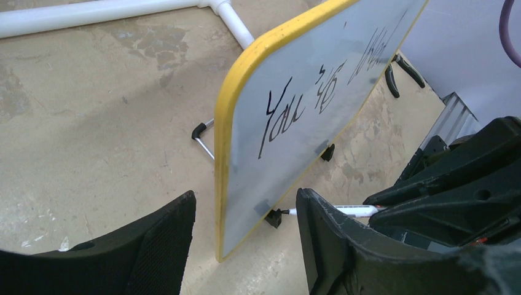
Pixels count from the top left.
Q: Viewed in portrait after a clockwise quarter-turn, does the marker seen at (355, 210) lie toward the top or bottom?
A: bottom
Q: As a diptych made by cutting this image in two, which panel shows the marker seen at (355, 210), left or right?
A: right
